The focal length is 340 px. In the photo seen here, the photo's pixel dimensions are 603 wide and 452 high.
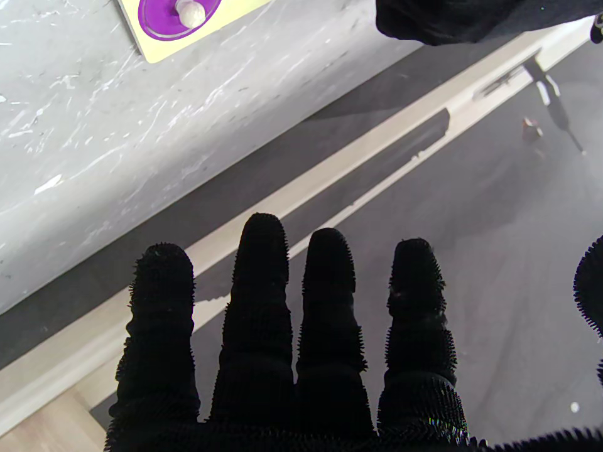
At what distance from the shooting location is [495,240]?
653 mm

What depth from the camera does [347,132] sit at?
0.586 metres

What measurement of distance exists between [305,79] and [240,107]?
0.100 m

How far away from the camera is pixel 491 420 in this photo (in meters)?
0.623

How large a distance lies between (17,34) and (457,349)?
69.4 centimetres

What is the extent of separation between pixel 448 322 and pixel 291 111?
18.19 inches

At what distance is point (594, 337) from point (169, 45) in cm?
94.6

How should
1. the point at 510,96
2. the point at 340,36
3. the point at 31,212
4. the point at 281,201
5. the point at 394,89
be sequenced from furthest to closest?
the point at 510,96 > the point at 394,89 > the point at 281,201 > the point at 340,36 > the point at 31,212

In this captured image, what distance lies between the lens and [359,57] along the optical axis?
0.467 metres

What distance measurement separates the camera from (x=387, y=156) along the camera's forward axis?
0.605m

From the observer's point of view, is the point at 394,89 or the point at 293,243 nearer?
the point at 293,243

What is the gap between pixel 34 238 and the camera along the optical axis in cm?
30.9

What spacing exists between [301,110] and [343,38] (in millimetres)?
150

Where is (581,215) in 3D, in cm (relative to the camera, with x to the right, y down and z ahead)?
(62.5, -2.3, 71.7)

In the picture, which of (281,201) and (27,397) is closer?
(27,397)

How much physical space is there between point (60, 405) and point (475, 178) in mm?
733

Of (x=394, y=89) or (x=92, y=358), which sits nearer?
(x=92, y=358)

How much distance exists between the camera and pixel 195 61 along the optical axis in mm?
237

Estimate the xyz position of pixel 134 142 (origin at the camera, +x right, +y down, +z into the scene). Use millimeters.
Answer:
(-130, -65, 279)

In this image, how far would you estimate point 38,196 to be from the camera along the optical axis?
10.16 inches

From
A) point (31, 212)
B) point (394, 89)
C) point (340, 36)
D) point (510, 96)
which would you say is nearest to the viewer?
point (31, 212)

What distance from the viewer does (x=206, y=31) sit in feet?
0.683

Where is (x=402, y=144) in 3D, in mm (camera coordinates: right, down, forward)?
(186, -149, 615)
